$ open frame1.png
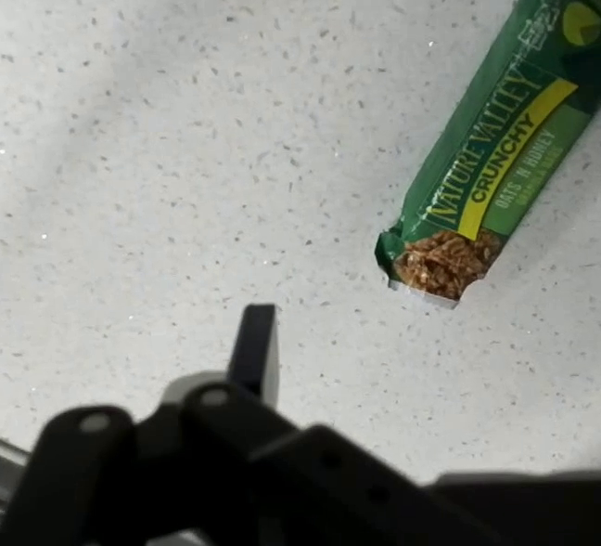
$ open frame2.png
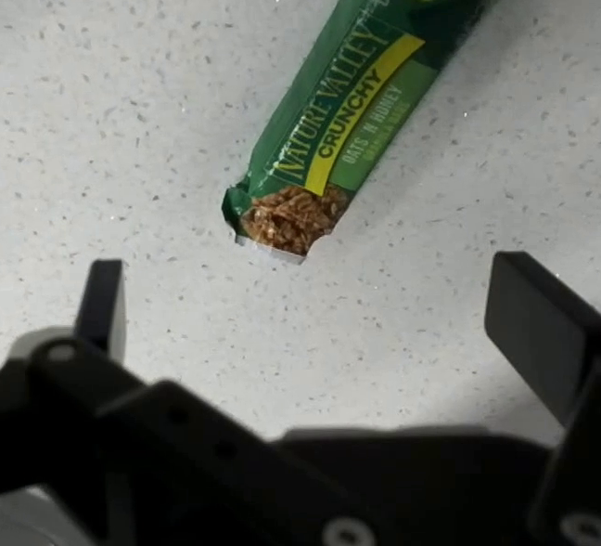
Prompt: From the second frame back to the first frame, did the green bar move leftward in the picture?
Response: no

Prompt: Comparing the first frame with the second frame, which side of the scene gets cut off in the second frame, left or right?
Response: left

